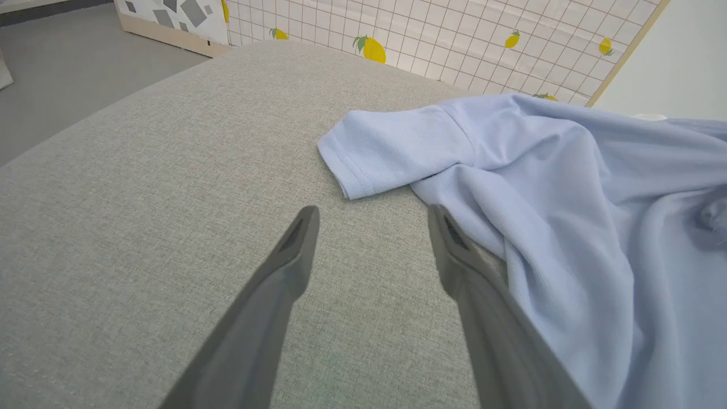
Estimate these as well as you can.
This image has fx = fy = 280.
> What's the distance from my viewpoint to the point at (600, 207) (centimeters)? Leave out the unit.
19.8
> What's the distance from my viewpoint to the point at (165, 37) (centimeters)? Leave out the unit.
110.0
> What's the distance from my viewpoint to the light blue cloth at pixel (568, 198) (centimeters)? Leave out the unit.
21.2
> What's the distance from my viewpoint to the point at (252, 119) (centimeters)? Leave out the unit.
26.3
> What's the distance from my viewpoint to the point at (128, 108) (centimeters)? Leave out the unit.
26.2
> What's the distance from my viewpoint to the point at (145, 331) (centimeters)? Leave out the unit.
14.2
